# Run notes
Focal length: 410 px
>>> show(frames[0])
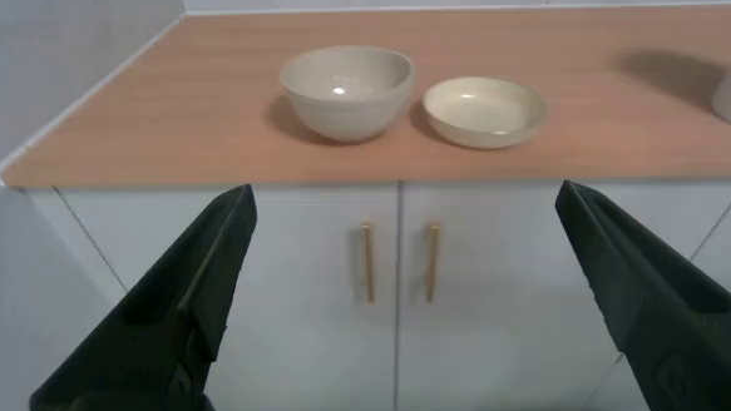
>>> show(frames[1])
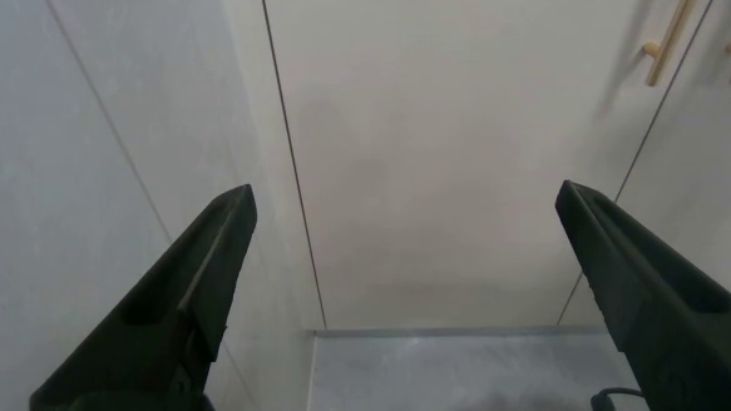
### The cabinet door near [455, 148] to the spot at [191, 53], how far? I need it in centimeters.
29

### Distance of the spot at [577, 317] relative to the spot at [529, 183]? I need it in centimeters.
35

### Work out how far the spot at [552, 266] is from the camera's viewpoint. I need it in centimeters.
60

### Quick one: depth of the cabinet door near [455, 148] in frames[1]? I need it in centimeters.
46

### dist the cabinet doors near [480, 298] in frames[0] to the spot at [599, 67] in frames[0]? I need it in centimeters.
42

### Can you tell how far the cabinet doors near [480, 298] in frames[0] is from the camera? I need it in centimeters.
62

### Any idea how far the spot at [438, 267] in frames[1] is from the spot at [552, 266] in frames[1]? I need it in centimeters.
18

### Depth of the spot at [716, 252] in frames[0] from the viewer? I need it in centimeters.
53

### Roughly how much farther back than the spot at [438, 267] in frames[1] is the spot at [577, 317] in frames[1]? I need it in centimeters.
10

